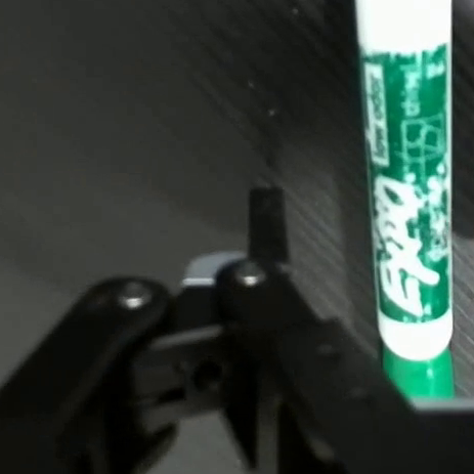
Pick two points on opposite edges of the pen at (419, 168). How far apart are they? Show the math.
Physical size ~ 1.6 cm
Endpoints: (367, 169), (450, 168)
Apparent size = sqrt((450 - 367)**2 + (169 - 168)**2) = 83 px
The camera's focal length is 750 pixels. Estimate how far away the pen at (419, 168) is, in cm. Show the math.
Depth = focal length * physical size / apparent size = 750 * 1.6 / 83 = 14.5 cm
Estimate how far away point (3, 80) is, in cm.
16.3
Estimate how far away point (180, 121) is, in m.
0.166
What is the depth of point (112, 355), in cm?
10.3
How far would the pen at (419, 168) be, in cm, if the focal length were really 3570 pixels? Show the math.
Depth = focal length * physical size / apparent size = 3570 * 1.6 / 83 = 68.8 cm
